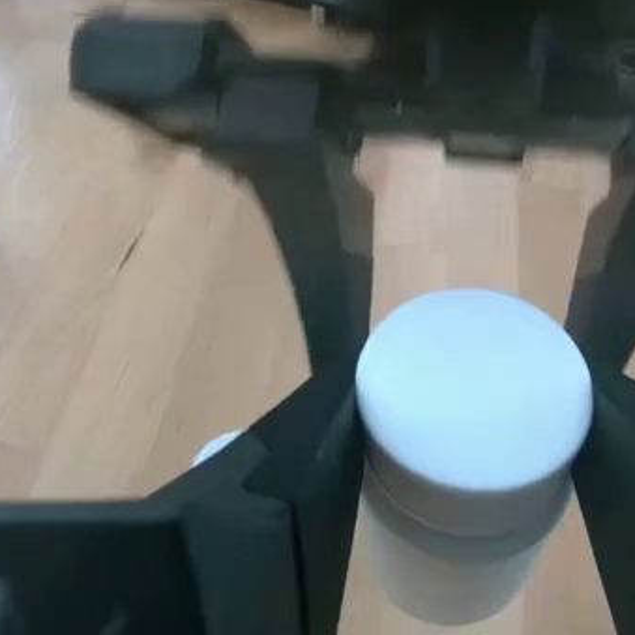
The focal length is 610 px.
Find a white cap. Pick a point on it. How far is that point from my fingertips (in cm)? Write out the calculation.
Where the fingertips would meet: at (455, 400), depth ≈ 10.9 cm
White cap: at (471, 366), depth ≈ 10.0 cm
Forward = object depth − fingertip depth = 10.0 − 10.9 = -0.9 cm
Right of the fingertips ≈ 0.2 cm
Down from the fingertips ≈ -0.7 cm
Distance = √(forward² + right² + down²) = √((-0.9)² + 0.2² + (-0.7)²) = 1.2 cm
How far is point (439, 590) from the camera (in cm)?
11.4
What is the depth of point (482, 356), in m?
0.101
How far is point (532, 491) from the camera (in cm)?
9.0
